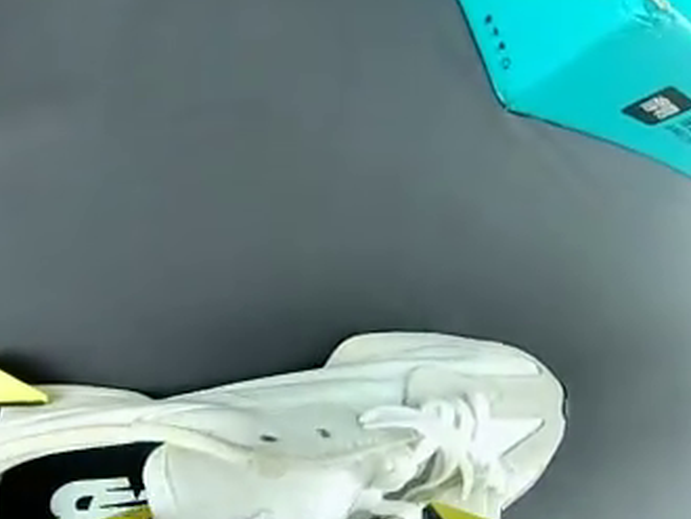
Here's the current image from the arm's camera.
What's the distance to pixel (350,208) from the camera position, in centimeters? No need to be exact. Somewhere near 23 cm.
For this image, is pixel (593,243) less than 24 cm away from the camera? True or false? false
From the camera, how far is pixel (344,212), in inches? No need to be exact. Depth: 9 in.
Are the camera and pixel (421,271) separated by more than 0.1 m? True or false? true
